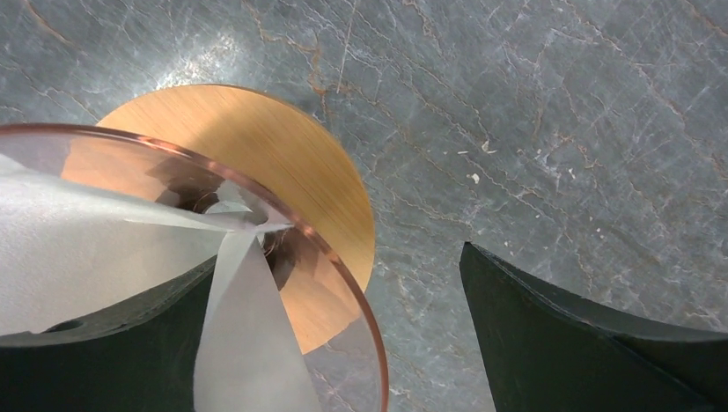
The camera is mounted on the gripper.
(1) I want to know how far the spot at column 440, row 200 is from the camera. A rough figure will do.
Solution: 0.30m
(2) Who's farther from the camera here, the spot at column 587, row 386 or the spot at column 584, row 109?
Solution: the spot at column 584, row 109
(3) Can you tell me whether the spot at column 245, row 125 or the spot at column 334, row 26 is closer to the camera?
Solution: the spot at column 245, row 125
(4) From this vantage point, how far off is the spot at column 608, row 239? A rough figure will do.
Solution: 0.32m
